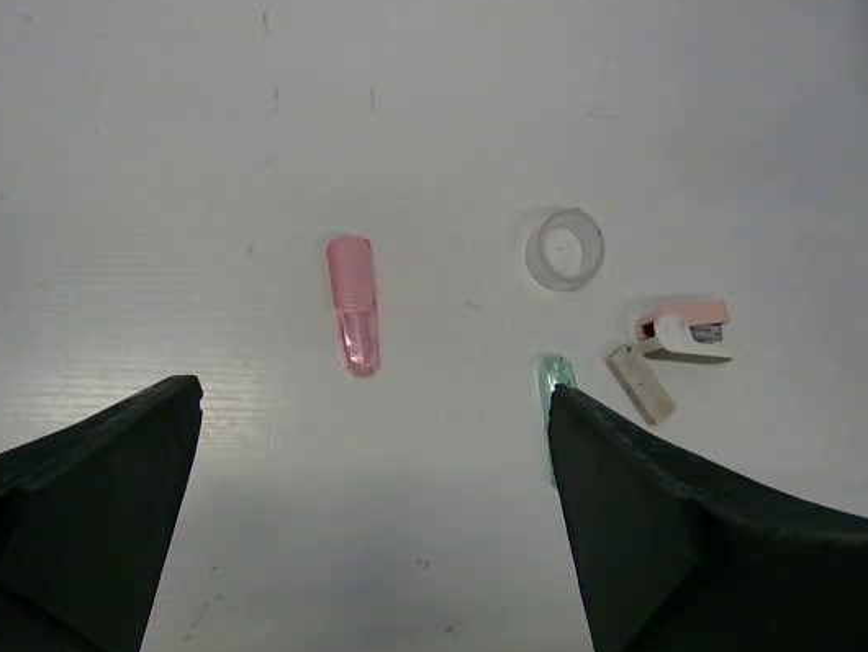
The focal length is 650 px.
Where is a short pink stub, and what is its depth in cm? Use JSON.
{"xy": [351, 261], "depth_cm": 39.0}
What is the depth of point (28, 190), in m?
0.363
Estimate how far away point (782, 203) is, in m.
0.492
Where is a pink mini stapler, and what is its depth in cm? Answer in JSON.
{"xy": [685, 333], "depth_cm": 41.8}
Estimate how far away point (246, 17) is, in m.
0.417
